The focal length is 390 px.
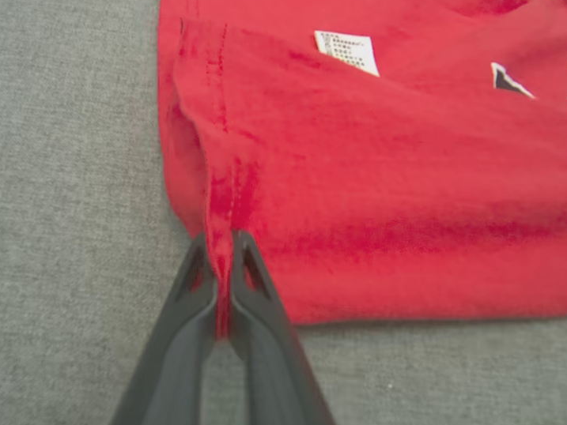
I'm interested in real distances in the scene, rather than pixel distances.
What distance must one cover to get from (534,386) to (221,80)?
0.145 m

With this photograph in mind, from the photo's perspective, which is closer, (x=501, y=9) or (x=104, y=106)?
(x=104, y=106)

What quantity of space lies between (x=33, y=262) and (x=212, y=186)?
57mm

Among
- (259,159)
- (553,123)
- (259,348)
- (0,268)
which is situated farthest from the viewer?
(553,123)

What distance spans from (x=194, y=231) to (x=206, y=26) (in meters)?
0.089

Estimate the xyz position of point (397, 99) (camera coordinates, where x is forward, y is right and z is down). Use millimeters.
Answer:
(160, 44, -44)

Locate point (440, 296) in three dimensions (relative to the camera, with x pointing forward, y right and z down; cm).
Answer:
(13.2, 5.0, 2.7)

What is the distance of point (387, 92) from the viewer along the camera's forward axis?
0.162 metres

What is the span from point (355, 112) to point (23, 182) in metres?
0.117

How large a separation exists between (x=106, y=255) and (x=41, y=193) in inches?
1.19

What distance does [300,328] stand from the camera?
11.8cm

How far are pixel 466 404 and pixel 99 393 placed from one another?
0.348 feet

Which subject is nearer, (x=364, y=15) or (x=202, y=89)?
(x=202, y=89)

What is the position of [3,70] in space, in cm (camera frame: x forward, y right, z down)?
(12.9, -10.4, -5.4)

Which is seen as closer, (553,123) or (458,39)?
(553,123)

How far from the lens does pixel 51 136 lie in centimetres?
12.1

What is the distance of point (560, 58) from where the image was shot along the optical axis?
0.750 ft

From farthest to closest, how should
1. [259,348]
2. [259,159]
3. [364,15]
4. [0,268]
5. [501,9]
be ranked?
[501,9], [364,15], [259,159], [0,268], [259,348]

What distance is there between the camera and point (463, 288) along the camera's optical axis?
13.7cm

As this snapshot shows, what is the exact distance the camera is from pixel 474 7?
238 millimetres

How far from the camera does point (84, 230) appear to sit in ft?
0.359

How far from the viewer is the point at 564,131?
179 mm

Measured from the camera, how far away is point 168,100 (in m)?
0.138
